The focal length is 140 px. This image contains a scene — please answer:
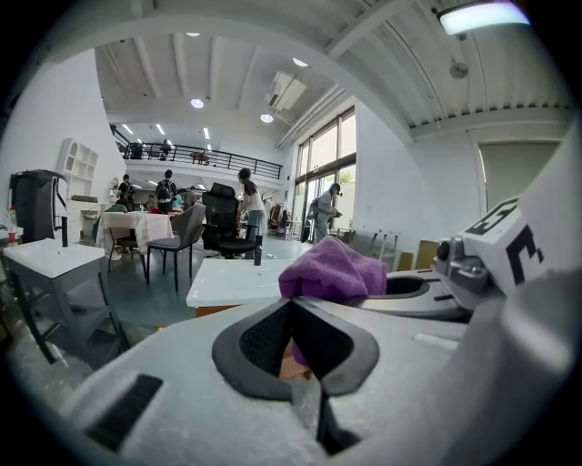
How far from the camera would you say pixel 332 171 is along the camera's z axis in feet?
12.997

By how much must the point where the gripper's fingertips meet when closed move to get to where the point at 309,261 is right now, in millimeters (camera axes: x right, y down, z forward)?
(6, -29, -4)

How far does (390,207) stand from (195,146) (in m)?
7.047

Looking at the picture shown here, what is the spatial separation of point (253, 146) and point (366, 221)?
18.596ft

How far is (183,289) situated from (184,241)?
48.1 centimetres

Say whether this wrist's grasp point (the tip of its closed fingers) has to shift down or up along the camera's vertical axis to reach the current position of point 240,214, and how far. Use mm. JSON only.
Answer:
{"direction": "up", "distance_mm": 276}

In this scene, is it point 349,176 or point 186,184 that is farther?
point 186,184

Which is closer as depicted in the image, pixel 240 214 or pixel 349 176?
pixel 240 214

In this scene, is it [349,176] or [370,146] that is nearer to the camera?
[370,146]

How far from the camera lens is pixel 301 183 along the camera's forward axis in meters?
5.421

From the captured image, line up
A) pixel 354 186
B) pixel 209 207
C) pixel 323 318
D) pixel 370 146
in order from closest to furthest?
pixel 323 318 → pixel 209 207 → pixel 370 146 → pixel 354 186

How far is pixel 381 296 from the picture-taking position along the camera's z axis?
86mm

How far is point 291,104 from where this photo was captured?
3.928m

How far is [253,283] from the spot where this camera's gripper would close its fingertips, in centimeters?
50.3

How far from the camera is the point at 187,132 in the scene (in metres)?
4.115

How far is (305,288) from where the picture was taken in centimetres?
10.6

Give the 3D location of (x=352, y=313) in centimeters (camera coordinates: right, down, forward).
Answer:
(3.7, 5.1, 7.2)

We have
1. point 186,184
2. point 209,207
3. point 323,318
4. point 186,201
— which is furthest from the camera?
point 186,184

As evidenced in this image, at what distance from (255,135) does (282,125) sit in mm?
1277

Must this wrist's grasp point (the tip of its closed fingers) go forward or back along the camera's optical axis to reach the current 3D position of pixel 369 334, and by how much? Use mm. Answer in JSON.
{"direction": "back", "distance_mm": 59}

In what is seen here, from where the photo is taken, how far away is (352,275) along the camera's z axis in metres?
0.103

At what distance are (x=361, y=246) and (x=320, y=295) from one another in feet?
8.523

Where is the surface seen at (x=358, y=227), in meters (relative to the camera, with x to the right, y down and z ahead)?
(1.361, -0.045, 2.616)

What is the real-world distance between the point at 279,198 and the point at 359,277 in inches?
248.94

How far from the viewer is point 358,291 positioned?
9.5 cm

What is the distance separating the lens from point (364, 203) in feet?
8.768

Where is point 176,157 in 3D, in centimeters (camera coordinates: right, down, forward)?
(-471.8, -302.4, 430.3)
